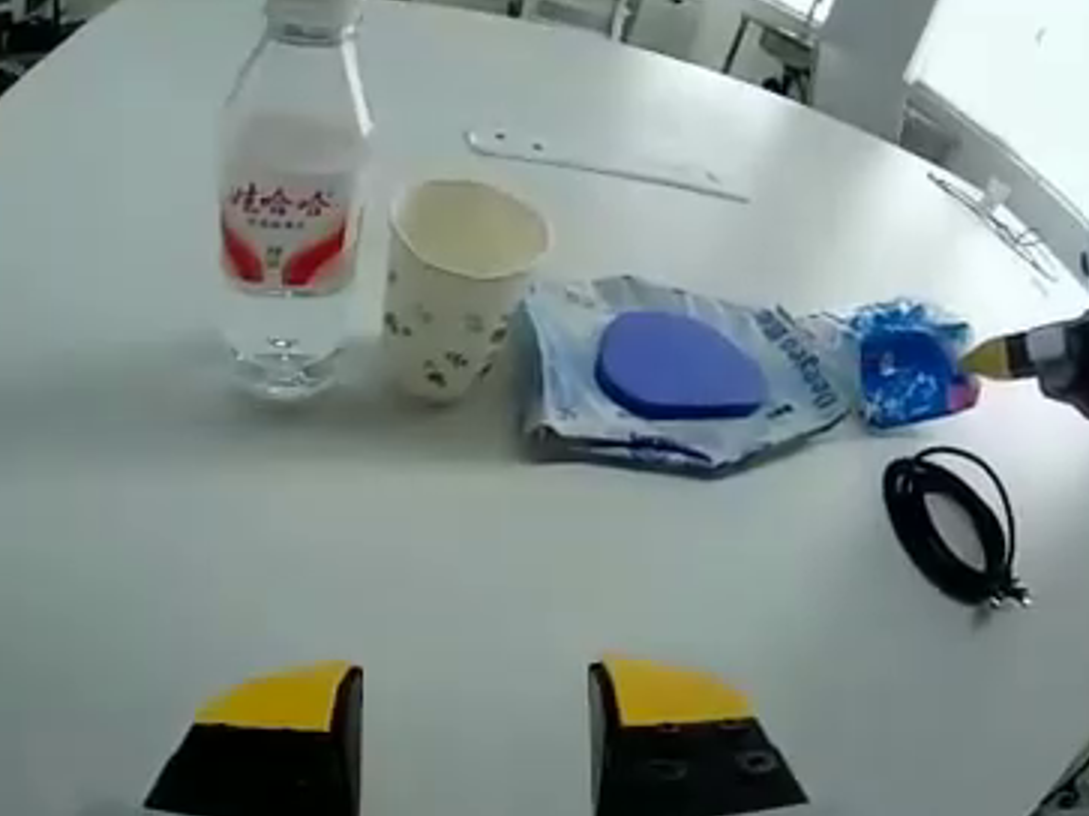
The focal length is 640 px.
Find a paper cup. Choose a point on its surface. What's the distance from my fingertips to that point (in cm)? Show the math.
Where the fingertips would meet: at (464, 634), depth ≈ 12.4 cm
Paper cup: at (469, 244), depth ≈ 27.8 cm
Forward = object depth - fingertip depth = 27.8 - 12.4 = 15.4 cm
Right of the fingertips ≈ -0.1 cm
Down from the fingertips ≈ -11.5 cm
Straight-line distance = √(forward² + right² + down²) = √(15.4² + (-0.1)² + (-11.5)²) = 19.2 cm
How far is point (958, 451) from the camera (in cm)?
34.5
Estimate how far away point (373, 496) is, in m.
0.240
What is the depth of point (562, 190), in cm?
47.0
